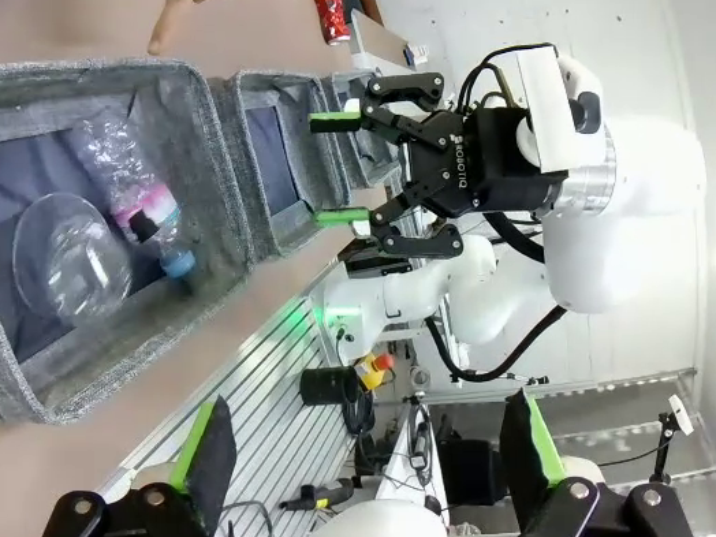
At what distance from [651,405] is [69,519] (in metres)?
4.192

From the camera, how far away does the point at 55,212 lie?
1.143ft

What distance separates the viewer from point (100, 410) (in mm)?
372

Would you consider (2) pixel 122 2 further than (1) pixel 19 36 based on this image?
Yes

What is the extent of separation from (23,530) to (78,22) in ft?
1.476

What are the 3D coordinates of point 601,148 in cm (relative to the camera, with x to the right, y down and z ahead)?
(18.1, -8.9, 33.0)

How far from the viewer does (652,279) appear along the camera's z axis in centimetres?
331.6

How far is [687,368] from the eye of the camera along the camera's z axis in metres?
3.424

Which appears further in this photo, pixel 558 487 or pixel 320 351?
pixel 320 351

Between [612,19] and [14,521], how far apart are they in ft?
12.923

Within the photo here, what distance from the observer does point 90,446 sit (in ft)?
1.157

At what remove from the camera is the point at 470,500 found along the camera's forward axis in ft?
8.463

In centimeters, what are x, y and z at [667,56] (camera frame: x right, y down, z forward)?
(223.9, -153.1, 286.0)

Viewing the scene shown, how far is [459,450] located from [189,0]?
2.651m

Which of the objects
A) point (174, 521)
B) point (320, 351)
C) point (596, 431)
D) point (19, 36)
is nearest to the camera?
point (174, 521)

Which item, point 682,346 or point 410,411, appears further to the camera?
point 682,346

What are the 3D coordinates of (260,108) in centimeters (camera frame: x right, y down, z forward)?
(-14.2, -23.5, 69.4)

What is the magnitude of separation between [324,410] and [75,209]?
811 mm

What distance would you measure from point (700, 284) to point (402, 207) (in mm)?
3837

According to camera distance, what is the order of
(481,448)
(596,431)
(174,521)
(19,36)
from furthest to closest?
(596,431) > (481,448) > (19,36) > (174,521)

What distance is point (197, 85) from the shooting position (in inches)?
17.04

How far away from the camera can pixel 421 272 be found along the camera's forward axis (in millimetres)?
1076

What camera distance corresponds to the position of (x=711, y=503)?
2.276m
